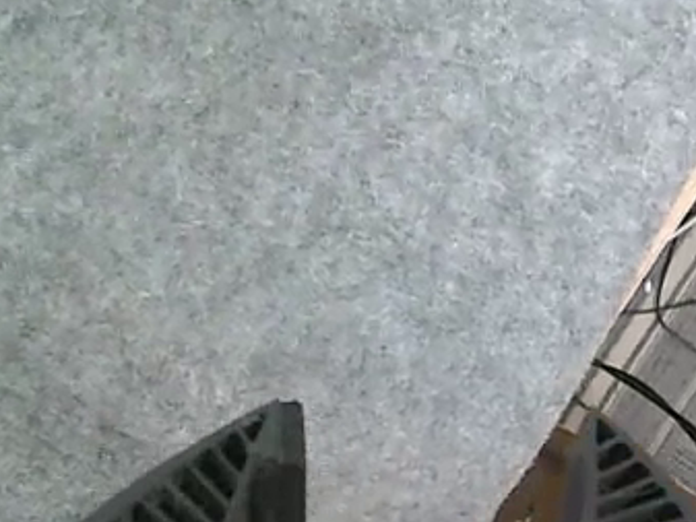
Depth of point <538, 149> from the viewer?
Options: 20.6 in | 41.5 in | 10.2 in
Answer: 10.2 in
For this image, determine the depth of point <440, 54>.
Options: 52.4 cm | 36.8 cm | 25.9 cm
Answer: 25.9 cm
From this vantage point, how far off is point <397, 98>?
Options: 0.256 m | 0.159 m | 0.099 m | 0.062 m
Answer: 0.256 m
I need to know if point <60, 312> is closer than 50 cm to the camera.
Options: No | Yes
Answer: Yes
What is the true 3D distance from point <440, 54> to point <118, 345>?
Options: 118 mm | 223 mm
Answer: 118 mm
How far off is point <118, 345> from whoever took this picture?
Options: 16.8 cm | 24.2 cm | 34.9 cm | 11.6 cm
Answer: 24.2 cm
